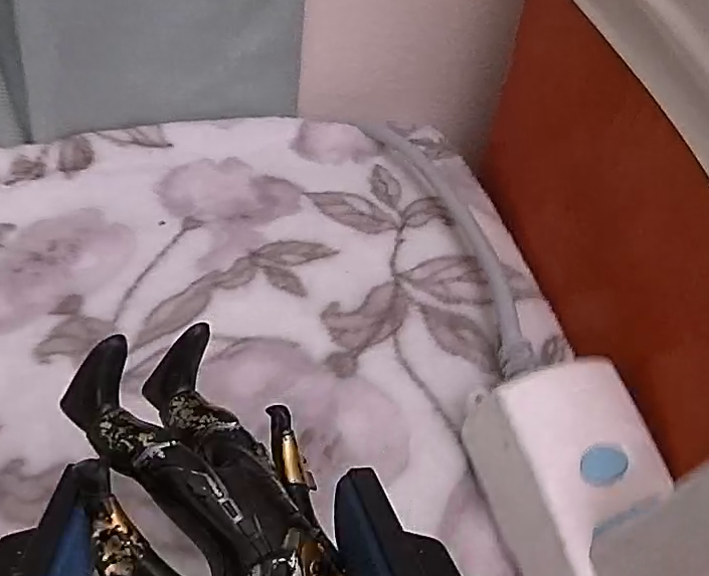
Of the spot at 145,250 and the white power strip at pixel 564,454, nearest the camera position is the white power strip at pixel 564,454.
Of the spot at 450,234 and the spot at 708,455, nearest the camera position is the spot at 708,455.
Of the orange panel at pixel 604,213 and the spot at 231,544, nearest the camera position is the spot at 231,544.
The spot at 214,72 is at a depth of 26.6 centimeters.
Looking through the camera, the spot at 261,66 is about 27.4 centimeters away.
